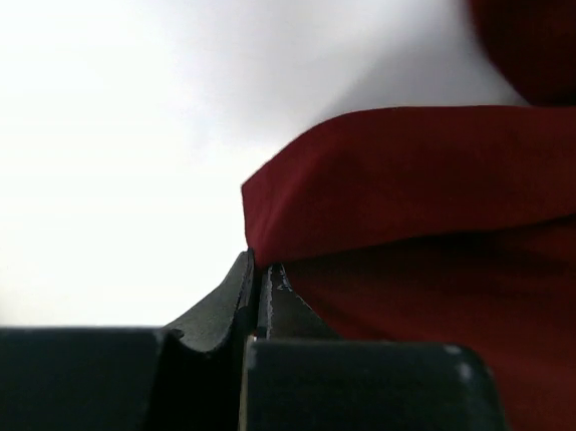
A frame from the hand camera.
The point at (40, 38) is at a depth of 23.2 cm.
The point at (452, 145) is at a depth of 16.5 cm.
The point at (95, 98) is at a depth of 23.7 cm.
